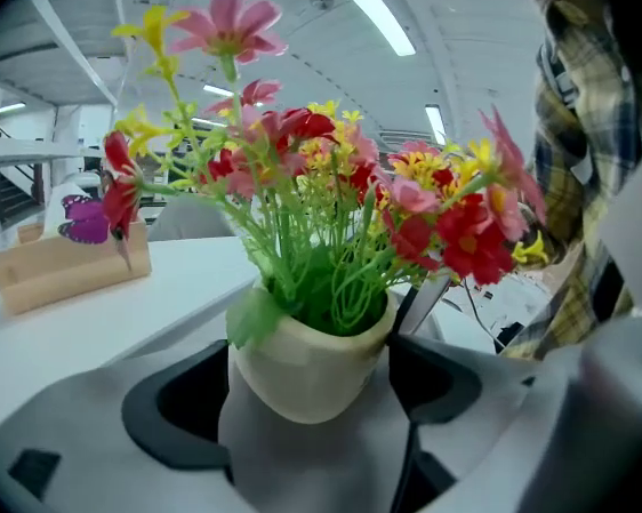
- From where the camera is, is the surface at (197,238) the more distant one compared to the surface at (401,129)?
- no
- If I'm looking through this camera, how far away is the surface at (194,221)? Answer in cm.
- ~71.1 cm
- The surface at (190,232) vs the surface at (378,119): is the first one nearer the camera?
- yes
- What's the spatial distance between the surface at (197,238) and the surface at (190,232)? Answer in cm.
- ~4.4 cm
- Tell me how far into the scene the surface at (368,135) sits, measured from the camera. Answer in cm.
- ~382.9 cm
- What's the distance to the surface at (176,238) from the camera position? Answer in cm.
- ~67.2 cm
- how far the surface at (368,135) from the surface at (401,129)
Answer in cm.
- ~86.7 cm
